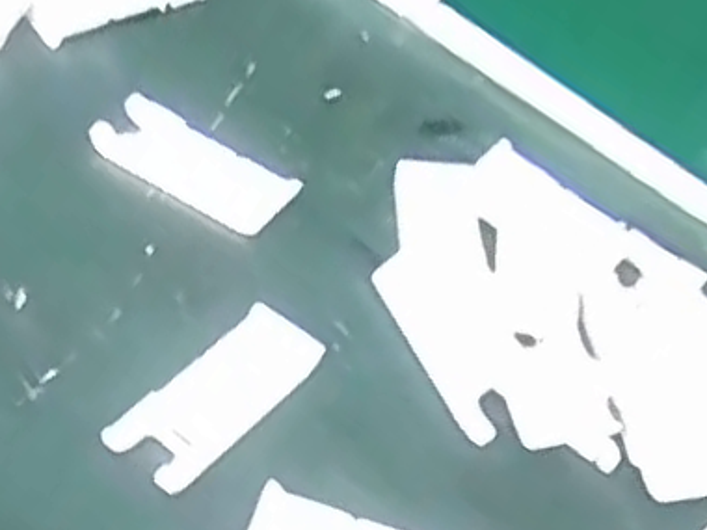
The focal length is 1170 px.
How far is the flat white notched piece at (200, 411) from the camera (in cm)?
50.9
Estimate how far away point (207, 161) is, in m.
0.596
